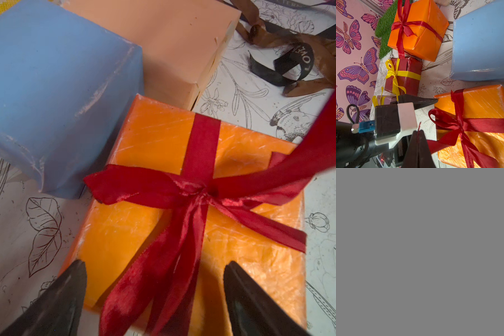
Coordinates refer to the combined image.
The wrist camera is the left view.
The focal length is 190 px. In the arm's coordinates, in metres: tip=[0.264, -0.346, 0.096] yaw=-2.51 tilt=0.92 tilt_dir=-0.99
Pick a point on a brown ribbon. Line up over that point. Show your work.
Brown ribbon: at (275, 39)
Spot straight below the gripper: (156, 271)
Offset right in the picture ≈ 0.185 m
Offset up in the picture ≈ 0.285 m
Picture right, in the arm's axes = (cos(yaw), sin(yaw)) = (cos(-2.51), sin(-2.51)) = (-0.807, -0.590)
Picture up, in the arm's axes = (-sin(yaw), cos(yaw)) = (0.590, -0.807)
Move = offset right × picture right + offset up × picture up = 0.185 × (-0.807, -0.590) + 0.285 × (0.590, -0.807) = (0.019, -0.339) m
Target = tip + move = (0.264, -0.346) + (0.019, -0.339) = (0.283, -0.685) m
Length of the move = √(0.019² + (-0.339)²) = 0.340 m
Lined up before moving (within 0.02 m)? 0.340 ≥ 0.02, so no
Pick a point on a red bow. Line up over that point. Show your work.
Red bow: at (199, 192)
Spot straight below the gripper: (156, 271)
Offset right in the picture ≈ 0.024 m
Offset up in the picture ≈ 0.037 m
Picture right, in the arm's axes = (cos(yaw), sin(yaw)) = (cos(-2.51), sin(-2.51)) = (-0.807, -0.590)
Picture up, in the arm's axes = (-sin(yaw), cos(yaw)) = (0.590, -0.807)
Move = offset right × picture right + offset up × picture up = 0.024 × (-0.807, -0.590) + 0.037 × (0.590, -0.807) = (0.002, -0.044) m
Target = tip + move = (0.264, -0.346) + (0.002, -0.044) = (0.266, -0.390) m
Length of the move = √(0.002² + (-0.044)²) = 0.044 m
Lined up before moving (within 0.02 m)? 0.044 ≥ 0.02, so no
